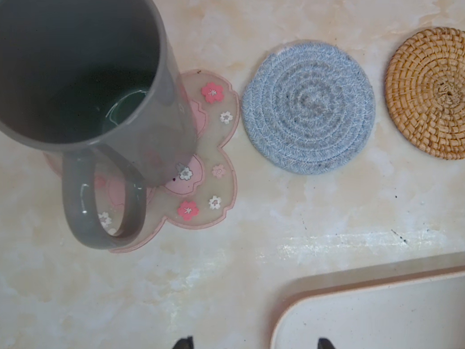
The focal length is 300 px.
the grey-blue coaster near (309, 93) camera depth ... 246 mm
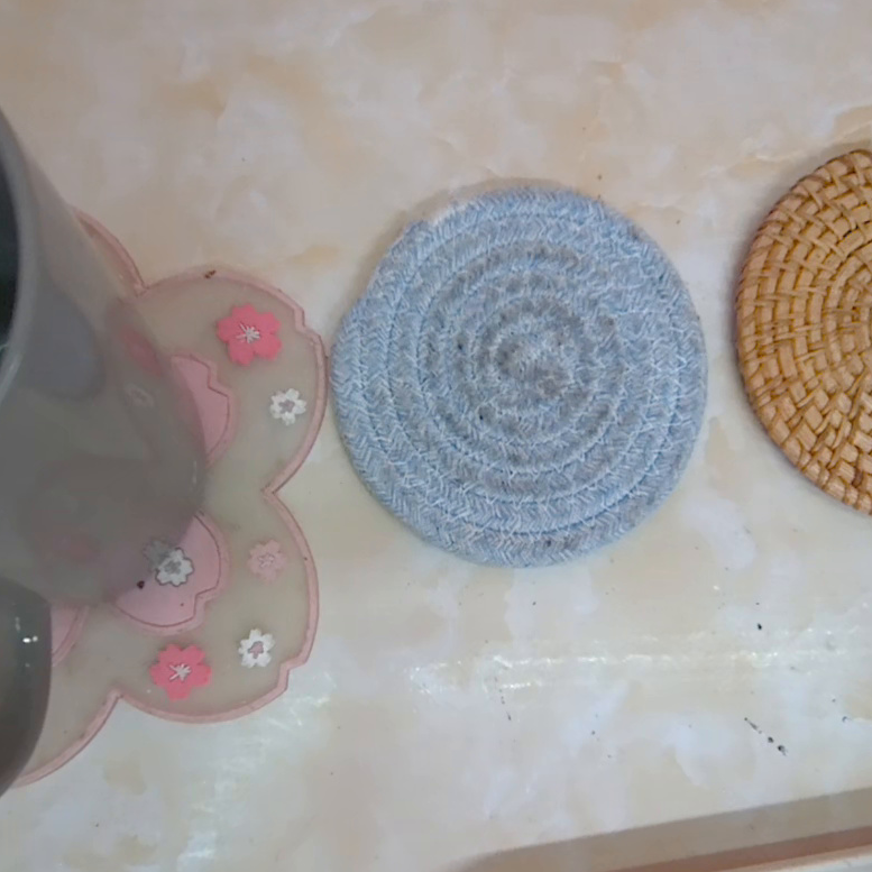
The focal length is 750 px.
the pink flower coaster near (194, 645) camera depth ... 209 mm
